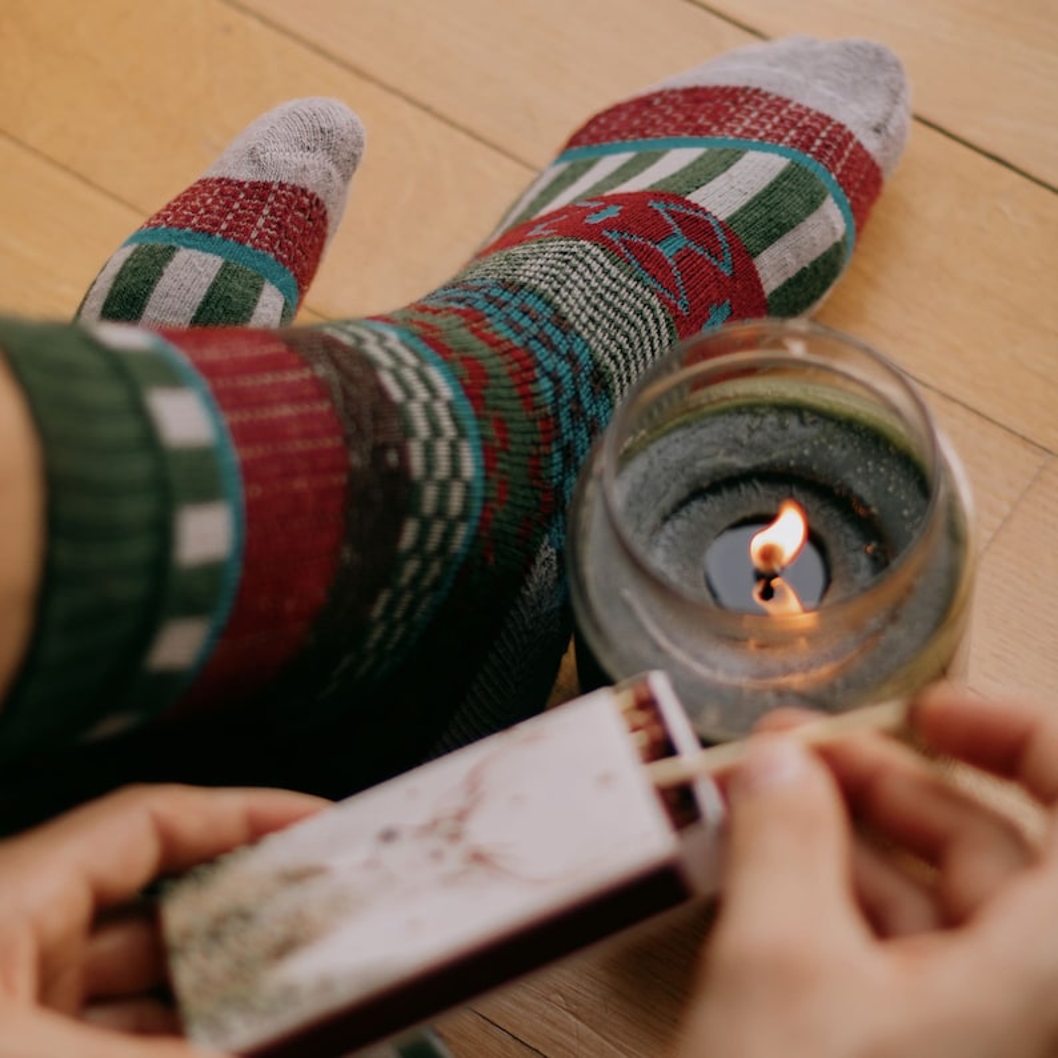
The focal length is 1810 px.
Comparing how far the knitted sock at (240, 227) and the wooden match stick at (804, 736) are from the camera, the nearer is the wooden match stick.
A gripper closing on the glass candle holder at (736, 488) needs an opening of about 9.7 cm.
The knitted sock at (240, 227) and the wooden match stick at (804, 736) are 33.1 cm apart.
